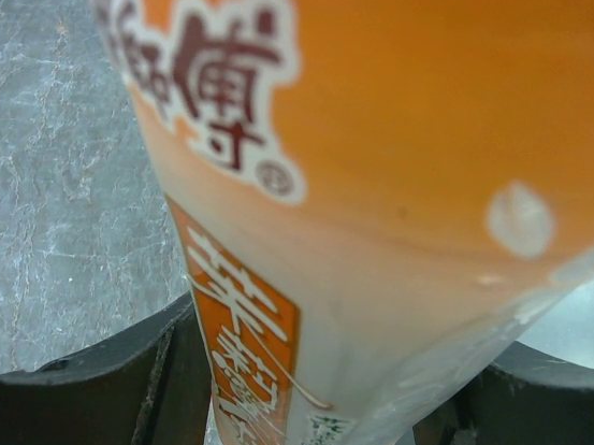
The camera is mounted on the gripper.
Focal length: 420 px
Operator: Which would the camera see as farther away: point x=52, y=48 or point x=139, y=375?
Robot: Looks like point x=52, y=48.
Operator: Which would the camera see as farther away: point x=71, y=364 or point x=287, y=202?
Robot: Looks like point x=71, y=364.
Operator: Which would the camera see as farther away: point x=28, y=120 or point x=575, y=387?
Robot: Looks like point x=28, y=120.
